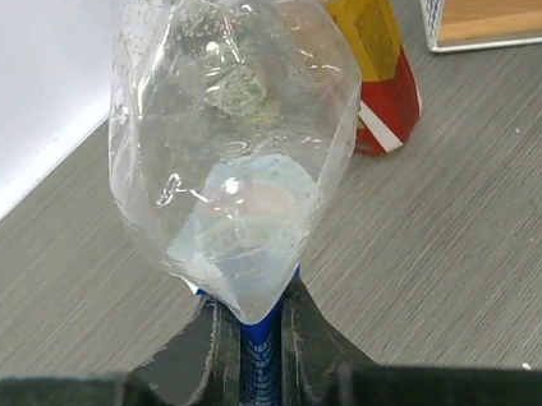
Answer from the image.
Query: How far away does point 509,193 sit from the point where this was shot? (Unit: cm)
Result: 33 centimetres.
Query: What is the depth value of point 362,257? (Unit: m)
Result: 0.35 metres.
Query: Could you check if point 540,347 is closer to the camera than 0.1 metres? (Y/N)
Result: N.
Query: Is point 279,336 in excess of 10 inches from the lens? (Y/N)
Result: N.
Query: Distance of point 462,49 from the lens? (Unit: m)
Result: 0.42 metres.
